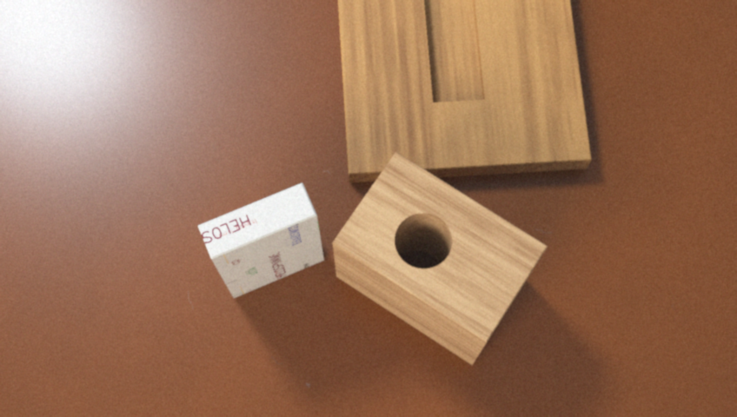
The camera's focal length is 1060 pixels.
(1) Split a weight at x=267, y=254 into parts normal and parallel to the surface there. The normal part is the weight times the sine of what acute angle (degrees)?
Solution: 0
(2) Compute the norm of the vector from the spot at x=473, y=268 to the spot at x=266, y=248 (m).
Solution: 0.095
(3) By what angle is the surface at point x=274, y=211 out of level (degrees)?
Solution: 0
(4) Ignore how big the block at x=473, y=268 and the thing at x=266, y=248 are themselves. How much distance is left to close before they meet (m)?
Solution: 0.010
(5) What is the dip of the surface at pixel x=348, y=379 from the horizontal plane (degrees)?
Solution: 0
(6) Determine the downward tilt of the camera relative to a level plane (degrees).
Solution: 73
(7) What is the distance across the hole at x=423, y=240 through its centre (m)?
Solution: 0.027
